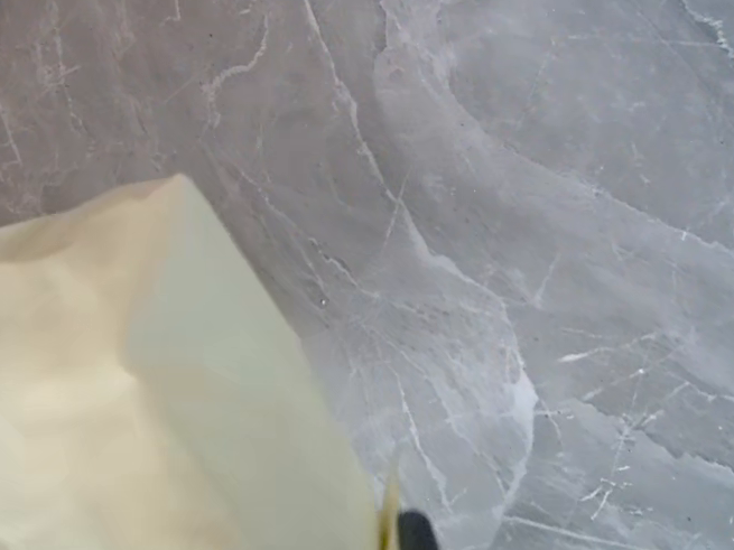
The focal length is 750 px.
> Tell me the distance from the viewpoint to the point at (349,154). Tell me briefly.
The depth is 0.32 m.
> Tell me the distance from the viewpoint to the point at (654,18). Tell me briefly.
The depth is 0.32 m.
> Tell me the distance from the viewpoint to the point at (139,147). Tell me briefly.
The depth is 0.32 m.
> Tell me the distance from the viewpoint to the point at (592,120). Tell me briefly.
The depth is 0.32 m.
> Tell me the distance from the viewpoint to the point at (647,251). Tell me briefly.
The depth is 0.32 m.
> Tell me the distance from the viewpoint to the point at (656,334). Tell me briefly.
The depth is 0.32 m.
> Camera-to-point at (592,85) range? Tell me briefly.
The point at (592,85) sits about 0.32 m away.
